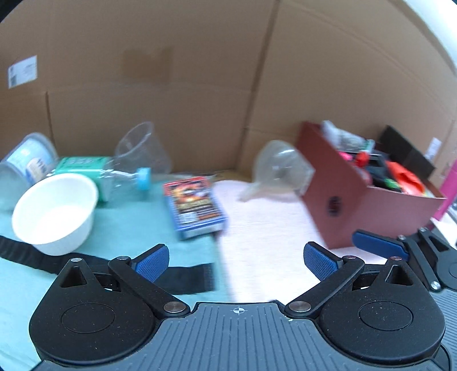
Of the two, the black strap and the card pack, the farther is the card pack.
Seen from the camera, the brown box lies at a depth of 21.2 centimetres.
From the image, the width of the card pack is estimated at 5.5 centimetres.
